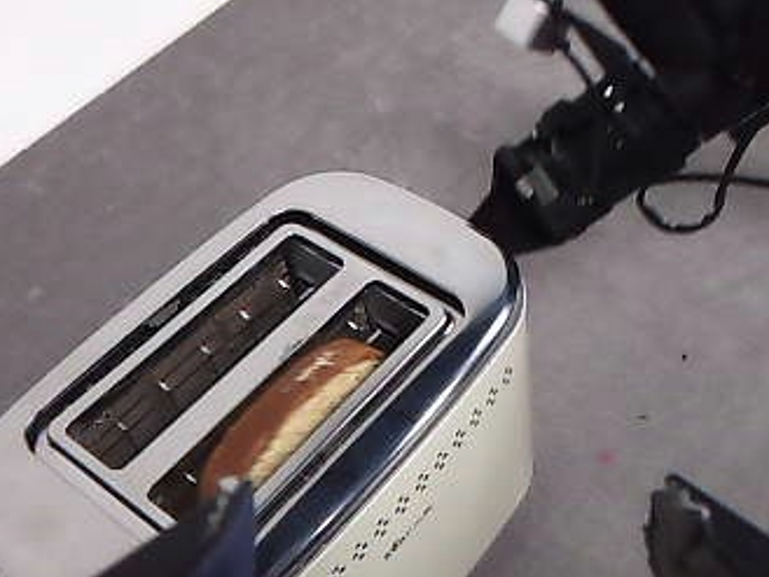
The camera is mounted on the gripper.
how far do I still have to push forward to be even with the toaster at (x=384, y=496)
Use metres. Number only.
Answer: 0.265
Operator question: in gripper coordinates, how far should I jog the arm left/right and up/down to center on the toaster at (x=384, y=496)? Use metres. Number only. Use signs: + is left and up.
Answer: [0.030, -0.157]
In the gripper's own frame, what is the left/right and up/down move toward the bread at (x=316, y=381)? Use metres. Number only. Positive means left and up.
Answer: [0.061, -0.121]
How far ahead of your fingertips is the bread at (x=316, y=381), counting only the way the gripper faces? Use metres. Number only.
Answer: 0.301
